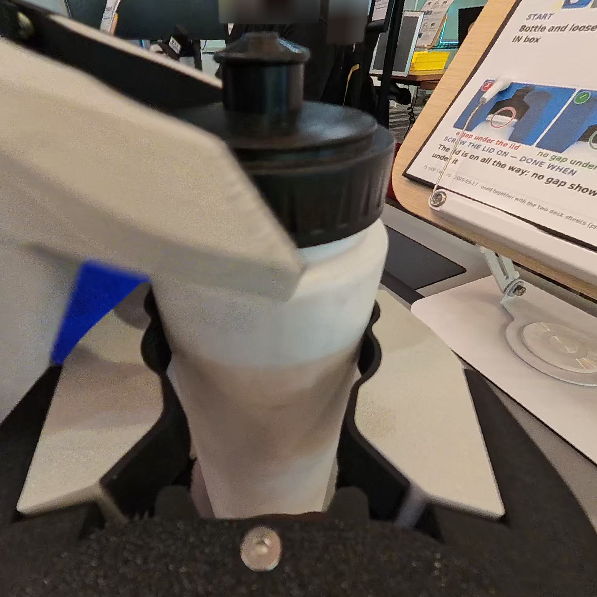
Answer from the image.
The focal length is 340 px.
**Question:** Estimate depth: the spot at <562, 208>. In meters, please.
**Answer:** 0.224 m.

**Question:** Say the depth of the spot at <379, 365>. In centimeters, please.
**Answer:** 9.0 cm.

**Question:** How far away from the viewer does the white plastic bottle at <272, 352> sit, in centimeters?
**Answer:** 8.6 cm.

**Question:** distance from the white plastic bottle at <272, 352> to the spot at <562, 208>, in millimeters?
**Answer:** 225 mm.

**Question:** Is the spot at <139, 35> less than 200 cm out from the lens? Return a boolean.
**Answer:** False

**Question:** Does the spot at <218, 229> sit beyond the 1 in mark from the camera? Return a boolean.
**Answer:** True

